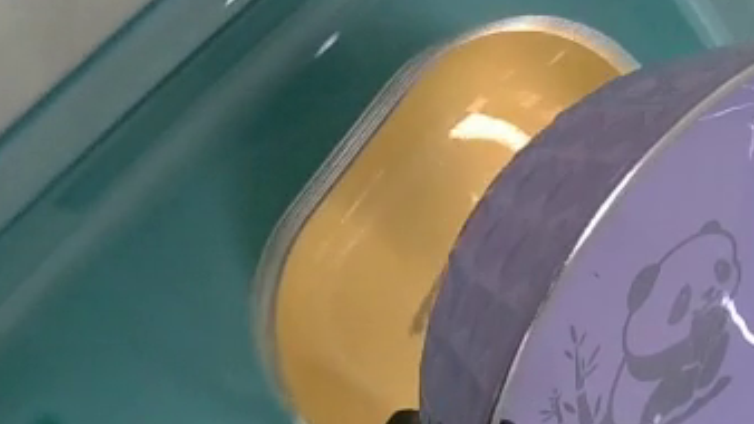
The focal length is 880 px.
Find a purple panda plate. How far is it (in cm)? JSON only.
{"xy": [719, 293], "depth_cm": 18.5}
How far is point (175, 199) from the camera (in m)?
0.272
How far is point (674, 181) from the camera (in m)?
0.163
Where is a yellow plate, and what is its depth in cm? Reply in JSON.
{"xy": [358, 253], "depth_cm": 26.0}
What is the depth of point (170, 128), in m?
0.267
